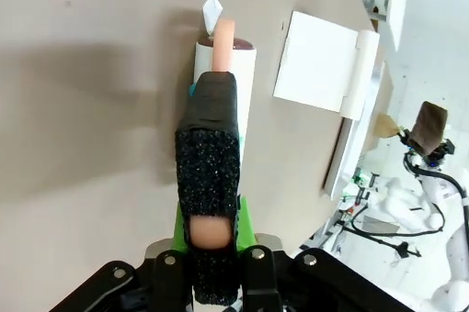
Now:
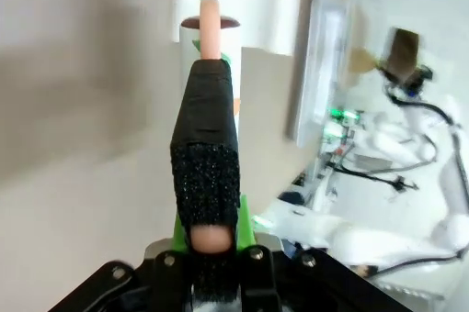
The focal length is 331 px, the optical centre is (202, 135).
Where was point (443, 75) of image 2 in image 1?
[462, 150]
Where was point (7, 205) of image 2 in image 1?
[140, 212]
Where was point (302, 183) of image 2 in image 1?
[313, 238]
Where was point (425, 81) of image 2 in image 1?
[447, 154]
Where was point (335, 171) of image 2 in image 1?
[343, 229]
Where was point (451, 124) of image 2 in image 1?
[465, 196]
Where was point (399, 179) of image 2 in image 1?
[403, 244]
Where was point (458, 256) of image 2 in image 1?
out of view
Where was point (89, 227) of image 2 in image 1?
hidden
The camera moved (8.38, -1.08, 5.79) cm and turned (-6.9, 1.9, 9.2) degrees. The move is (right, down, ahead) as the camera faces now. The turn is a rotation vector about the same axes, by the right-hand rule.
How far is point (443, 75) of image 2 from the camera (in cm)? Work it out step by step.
Match in image 1: (462, 150)
Lens distortion: too large to triangulate
Estimated depth ≈ 298.1 cm
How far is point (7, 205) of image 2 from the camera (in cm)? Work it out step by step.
Match in image 1: (140, 212)
Lens distortion: too large to triangulate
Estimated depth ≈ 19.8 cm
